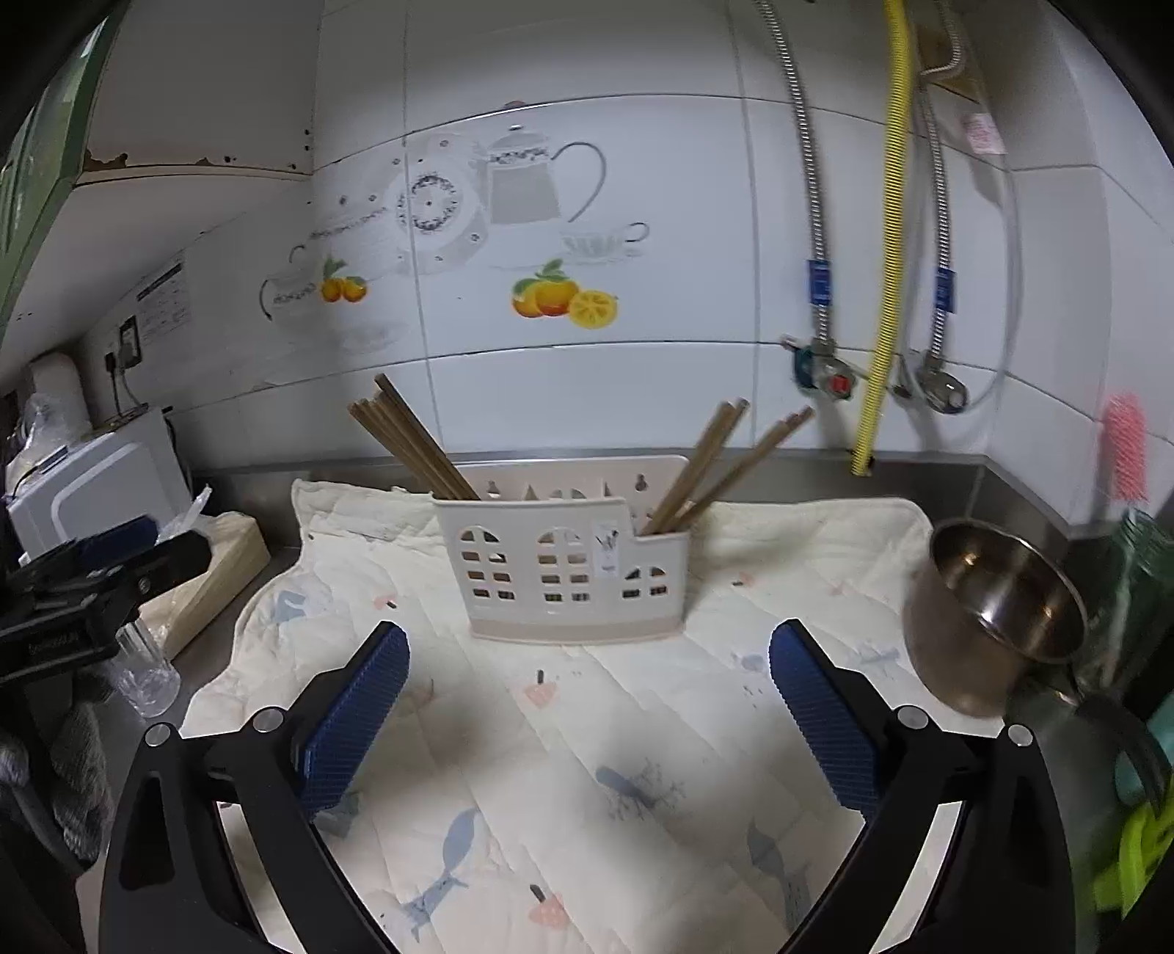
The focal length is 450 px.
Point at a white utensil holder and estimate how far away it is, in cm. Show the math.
Location: (552, 561)
Edges: (449, 556), (687, 546)
Apparent size = sqrt((687 - 449)^2 + (556 - 546)^2) = 238 px
True size ≈ 18.7 cm
Depth = focal length * true size / apparent size = 450 * 18.7 / 238 = 35.4 cm
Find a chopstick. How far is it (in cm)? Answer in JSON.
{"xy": [727, 415], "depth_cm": 23.3}
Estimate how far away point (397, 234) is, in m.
0.37
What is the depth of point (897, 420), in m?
0.40
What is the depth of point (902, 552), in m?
0.40
